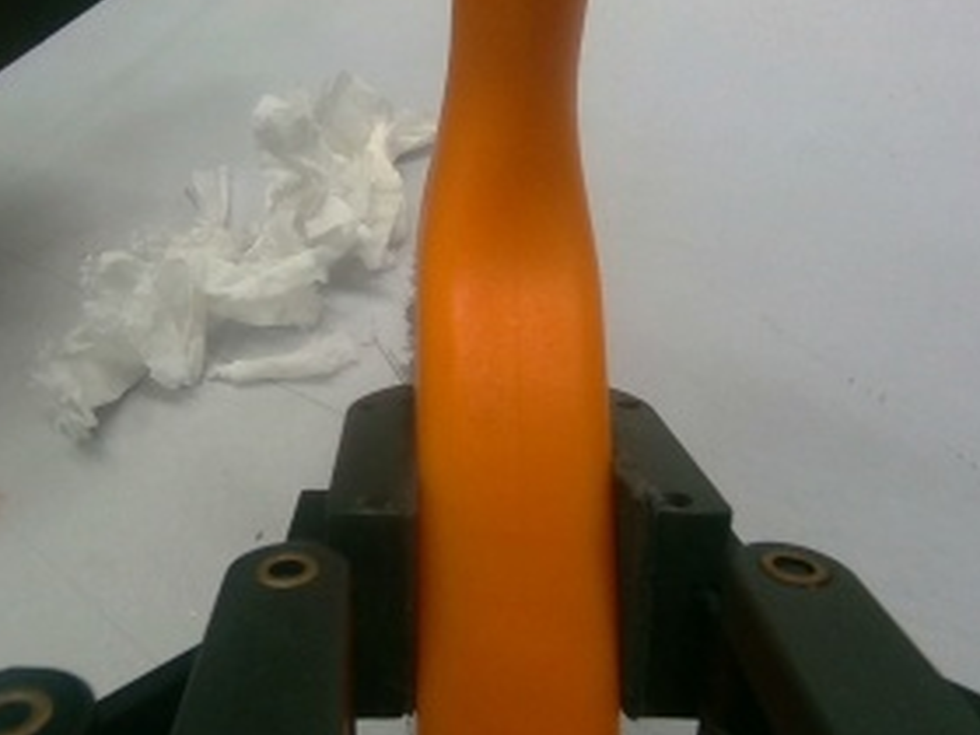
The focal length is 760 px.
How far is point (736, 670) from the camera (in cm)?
7.2
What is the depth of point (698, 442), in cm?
20.6
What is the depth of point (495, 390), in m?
0.086
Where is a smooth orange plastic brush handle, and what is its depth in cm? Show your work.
Location: (516, 652)
Edge pixels: (421, 405), (607, 405)
Span in pixels = 607 - 421 = 186 px
Physical span ≈ 2.1 cm
Depth = focal length × physical span / span in pixels = 760 × 2.1 / 186 = 8.6 cm
